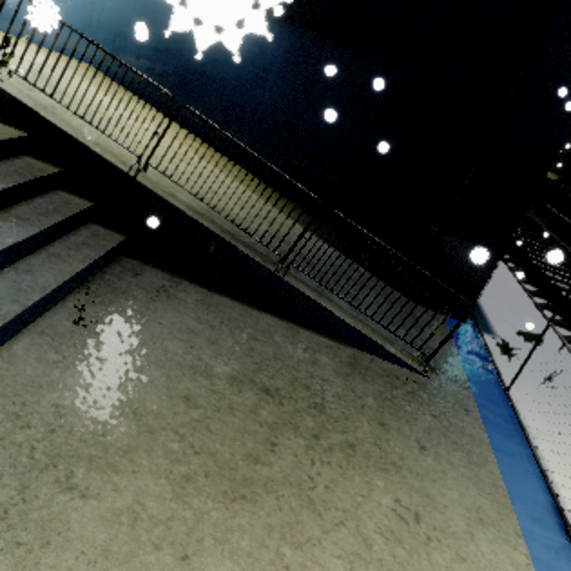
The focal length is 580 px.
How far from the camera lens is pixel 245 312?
22.3 feet

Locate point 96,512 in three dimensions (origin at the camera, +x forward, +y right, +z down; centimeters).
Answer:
(349, -117, 139)

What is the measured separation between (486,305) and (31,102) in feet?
27.2

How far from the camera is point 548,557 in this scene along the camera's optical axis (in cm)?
489

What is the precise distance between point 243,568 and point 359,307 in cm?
449

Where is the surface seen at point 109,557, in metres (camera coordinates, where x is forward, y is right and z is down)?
(3.26, -1.01, 1.55)

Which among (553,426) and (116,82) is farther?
(116,82)

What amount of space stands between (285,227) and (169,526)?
557 centimetres

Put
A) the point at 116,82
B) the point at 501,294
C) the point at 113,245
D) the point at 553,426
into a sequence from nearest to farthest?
1. the point at 113,245
2. the point at 553,426
3. the point at 116,82
4. the point at 501,294

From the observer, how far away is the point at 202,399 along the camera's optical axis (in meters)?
4.94

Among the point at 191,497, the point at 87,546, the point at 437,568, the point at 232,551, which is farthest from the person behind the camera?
the point at 437,568

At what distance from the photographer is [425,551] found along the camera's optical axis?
14.3 feet

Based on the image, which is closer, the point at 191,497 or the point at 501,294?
the point at 191,497

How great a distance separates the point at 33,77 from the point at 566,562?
7906 millimetres

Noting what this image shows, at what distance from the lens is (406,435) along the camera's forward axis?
5716mm

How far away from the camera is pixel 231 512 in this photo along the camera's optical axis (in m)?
3.94

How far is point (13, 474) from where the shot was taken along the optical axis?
3483 millimetres

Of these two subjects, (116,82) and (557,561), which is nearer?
(557,561)

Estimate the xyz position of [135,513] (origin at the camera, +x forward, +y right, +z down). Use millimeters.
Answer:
(3600, -956, 1437)

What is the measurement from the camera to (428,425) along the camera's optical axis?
19.9ft

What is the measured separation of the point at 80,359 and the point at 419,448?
320 cm

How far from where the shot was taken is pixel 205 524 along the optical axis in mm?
3758

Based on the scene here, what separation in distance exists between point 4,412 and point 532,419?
5.89 metres
